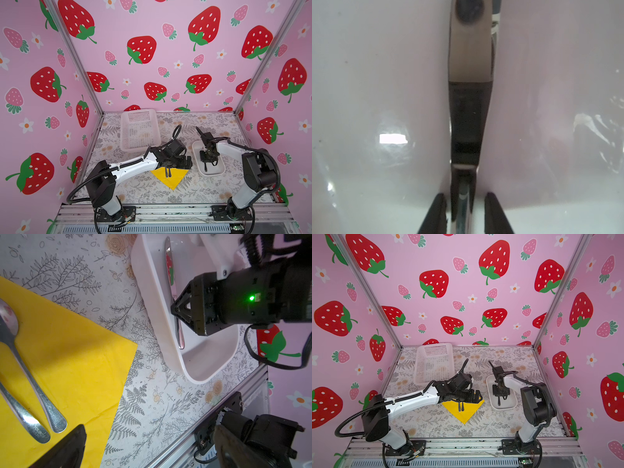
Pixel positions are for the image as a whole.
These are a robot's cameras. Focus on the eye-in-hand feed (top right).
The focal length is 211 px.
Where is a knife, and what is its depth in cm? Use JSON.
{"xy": [469, 50], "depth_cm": 6.6}
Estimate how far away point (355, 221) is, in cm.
10.3
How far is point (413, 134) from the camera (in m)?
0.087
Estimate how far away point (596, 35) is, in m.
0.070
